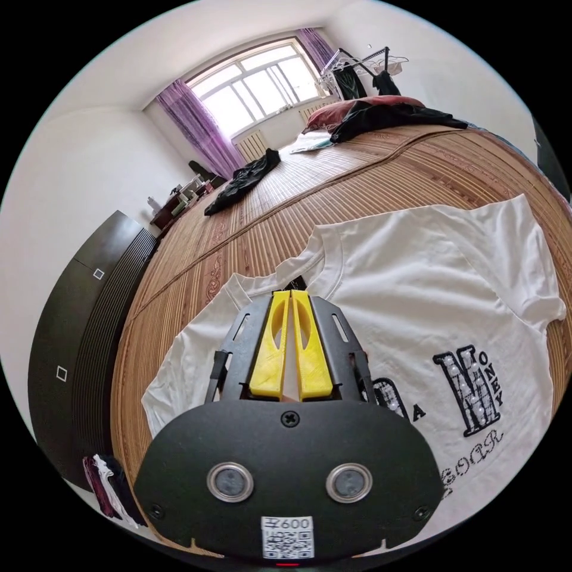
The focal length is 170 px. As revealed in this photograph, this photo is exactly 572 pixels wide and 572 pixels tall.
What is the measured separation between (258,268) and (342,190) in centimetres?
39.7

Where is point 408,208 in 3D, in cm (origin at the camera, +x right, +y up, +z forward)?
(30.7, 21.5, 33.8)

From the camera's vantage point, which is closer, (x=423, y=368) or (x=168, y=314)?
(x=423, y=368)

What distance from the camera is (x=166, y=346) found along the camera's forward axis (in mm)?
534

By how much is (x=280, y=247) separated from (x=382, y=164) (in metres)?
0.552

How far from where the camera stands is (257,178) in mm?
1015

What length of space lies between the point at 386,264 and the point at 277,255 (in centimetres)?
29.5

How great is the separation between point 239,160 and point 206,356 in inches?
201.26

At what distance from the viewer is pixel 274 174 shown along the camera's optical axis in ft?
3.167

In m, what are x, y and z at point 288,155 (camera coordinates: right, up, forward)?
(-0.007, 1.126, 1.124)

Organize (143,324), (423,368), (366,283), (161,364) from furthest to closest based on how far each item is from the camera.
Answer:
(143,324), (161,364), (366,283), (423,368)

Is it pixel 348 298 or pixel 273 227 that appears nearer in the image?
pixel 348 298

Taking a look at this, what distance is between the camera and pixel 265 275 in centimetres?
46.4

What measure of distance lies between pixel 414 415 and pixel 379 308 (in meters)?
0.195

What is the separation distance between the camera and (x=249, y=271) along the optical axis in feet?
1.671

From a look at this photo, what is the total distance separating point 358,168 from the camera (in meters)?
0.541

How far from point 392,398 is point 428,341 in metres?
0.111

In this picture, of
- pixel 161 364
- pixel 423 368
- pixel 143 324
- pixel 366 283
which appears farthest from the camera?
pixel 143 324

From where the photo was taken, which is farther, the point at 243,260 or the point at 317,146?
the point at 317,146

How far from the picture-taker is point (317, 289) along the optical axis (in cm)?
35.4

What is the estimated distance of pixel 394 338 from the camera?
0.246 meters

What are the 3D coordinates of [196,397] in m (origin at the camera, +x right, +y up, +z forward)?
(-0.247, -0.277, 0.355)

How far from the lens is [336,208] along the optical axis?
1.548 ft
